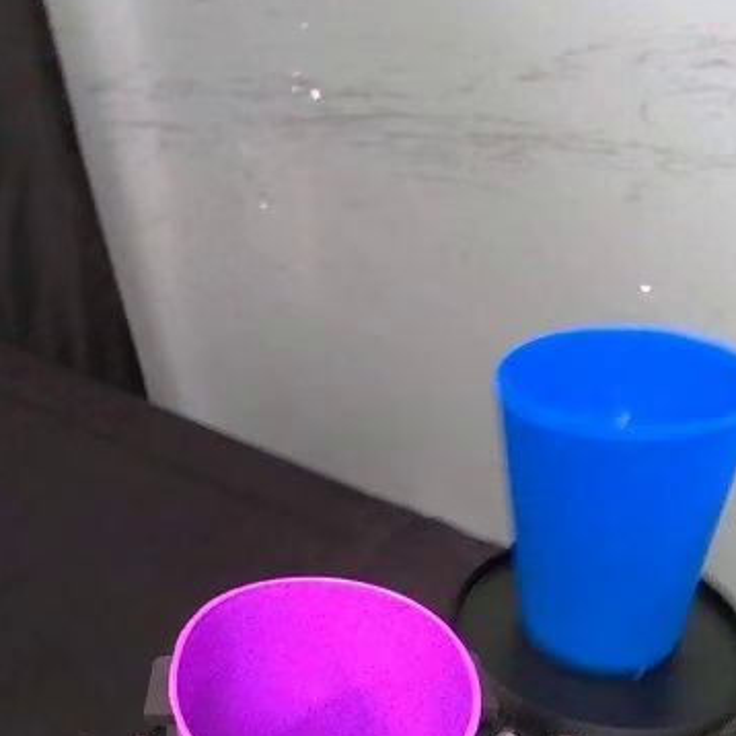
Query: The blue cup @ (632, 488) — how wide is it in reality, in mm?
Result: 53
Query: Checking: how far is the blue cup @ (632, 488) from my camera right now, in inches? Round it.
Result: 7
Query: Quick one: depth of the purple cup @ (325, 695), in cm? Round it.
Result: 16
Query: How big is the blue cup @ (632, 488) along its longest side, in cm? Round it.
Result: 10
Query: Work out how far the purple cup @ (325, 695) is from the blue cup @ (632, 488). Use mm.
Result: 86
